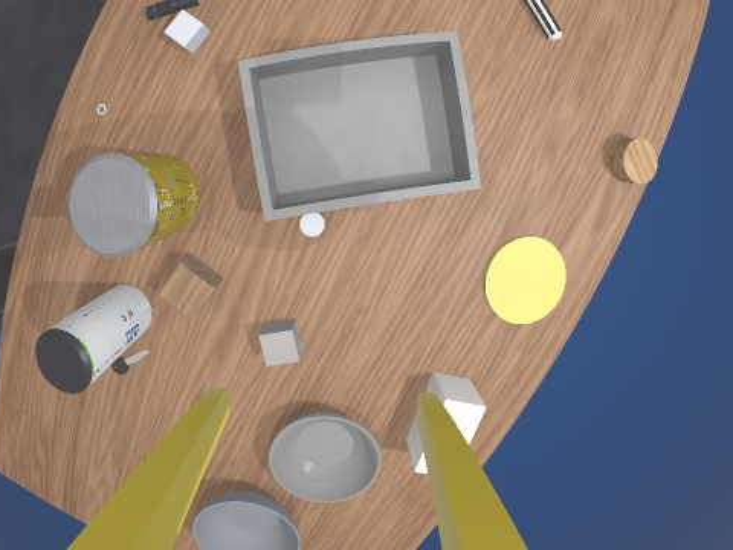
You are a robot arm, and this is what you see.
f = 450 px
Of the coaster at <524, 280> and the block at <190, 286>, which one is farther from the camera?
the coaster

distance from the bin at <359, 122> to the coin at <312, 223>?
9.8 cm

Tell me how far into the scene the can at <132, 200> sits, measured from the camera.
27.1 cm

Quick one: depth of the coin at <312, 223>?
39.2 cm

